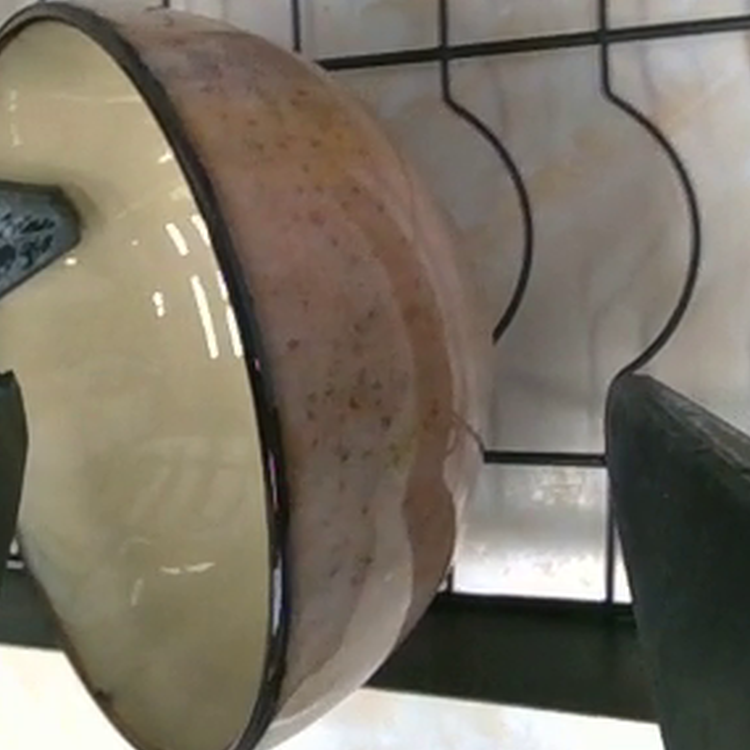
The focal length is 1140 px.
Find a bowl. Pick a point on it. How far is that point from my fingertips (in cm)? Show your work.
Where the fingertips would meet: at (304, 394), depth ≈ 14.9 cm
Bowl: at (246, 348), depth ≈ 15.3 cm
Forward = object depth − fingertip depth = 15.3 − 14.9 = 0.4 cm
Right of the fingertips ≈ -0.8 cm
Down from the fingertips ≈ -0.5 cm
Straight-line distance = √(forward² + right² + down²) = √(0.4² + (-0.8)² + (-0.5)²) = 1.0 cm
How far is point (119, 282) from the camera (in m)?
0.23
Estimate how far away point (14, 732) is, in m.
0.33
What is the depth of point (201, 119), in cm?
16.6
